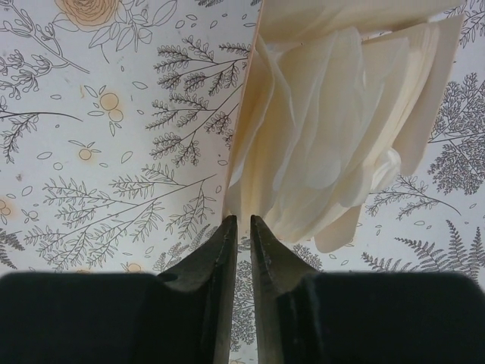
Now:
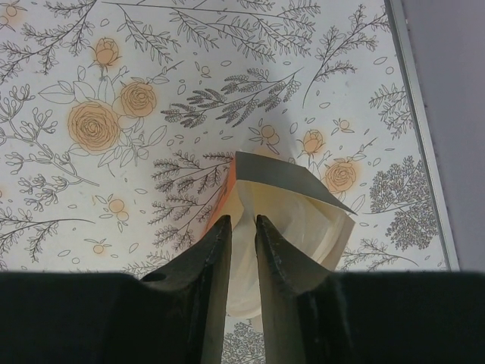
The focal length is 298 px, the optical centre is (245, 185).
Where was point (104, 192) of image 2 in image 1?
[95, 82]
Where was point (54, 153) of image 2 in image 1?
[35, 23]
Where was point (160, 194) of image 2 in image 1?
[163, 91]
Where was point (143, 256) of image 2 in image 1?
[137, 169]
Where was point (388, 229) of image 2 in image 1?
[432, 165]
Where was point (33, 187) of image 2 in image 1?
[9, 67]
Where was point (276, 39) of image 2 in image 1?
out of view
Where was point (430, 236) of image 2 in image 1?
[480, 180]
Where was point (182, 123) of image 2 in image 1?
[196, 0]
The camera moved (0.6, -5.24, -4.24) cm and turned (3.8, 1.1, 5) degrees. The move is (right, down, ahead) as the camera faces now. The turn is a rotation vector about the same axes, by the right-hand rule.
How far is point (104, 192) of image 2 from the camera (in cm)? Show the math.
Match in image 1: (95, 82)
Lens distortion: small
With the camera's turn undone = (95, 82) rotated by (-3.8, -1.1, -5) degrees = (83, 116)
Parallax in y = 116 - 192 = -76 px
Pixels from centre = 116 - 185 = -69 px
Depth = (focal length · move down - pixels from centre · move ahead) / parallax = (298 · (-5.24) - (-69) · (-4.24)) / (-76) = (-1561.52 - 292.56) / (-76) = -1854.08 / (-76) = 24.4 cm
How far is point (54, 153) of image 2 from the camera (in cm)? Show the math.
Match in image 1: (35, 23)
Lens distortion: small
With the camera's turn undone = (35, 23) rotated by (-3.8, -1.1, -5) degrees = (21, 64)
Parallax in y = 64 - 153 = -89 px
Pixels from centre = 64 - 185 = -121 px
Depth = (focal length · move down - pixels from centre · move ahead) / parallax = (298 · (-5.24) - (-121) · (-4.24)) / (-89) = (-1561.52 - 513.04) / (-89) = -2074.56 / (-89) = 23.3 cm
